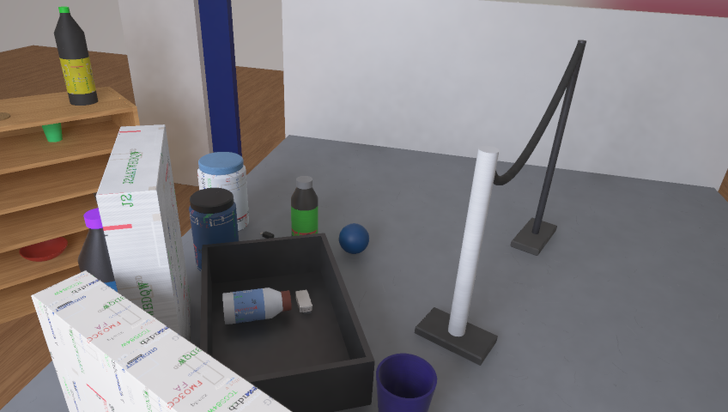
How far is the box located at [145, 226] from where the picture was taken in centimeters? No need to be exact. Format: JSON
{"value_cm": 50}
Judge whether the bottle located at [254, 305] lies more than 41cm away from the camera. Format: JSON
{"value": true}
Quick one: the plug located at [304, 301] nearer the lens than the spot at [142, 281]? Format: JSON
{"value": false}
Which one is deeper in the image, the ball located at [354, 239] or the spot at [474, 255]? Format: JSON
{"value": "ball located at [354, 239]"}
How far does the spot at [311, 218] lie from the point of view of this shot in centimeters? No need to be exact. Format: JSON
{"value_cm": 92}
